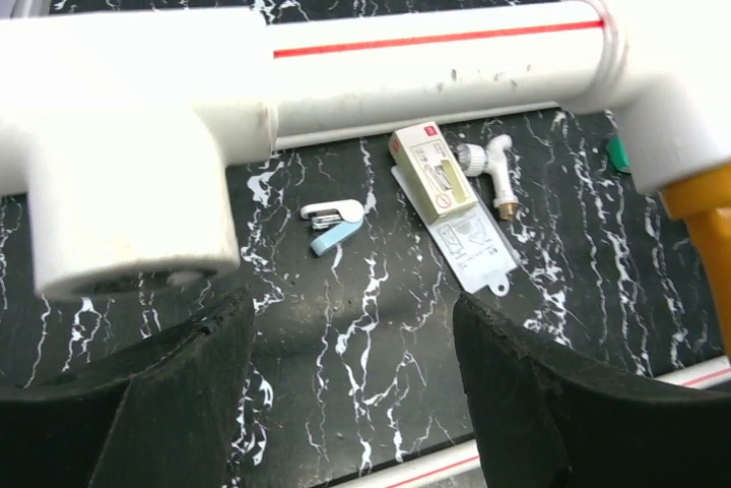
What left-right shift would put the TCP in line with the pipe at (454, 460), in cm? Right 9.7cm.
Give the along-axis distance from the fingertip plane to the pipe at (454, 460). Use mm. ~34mm.
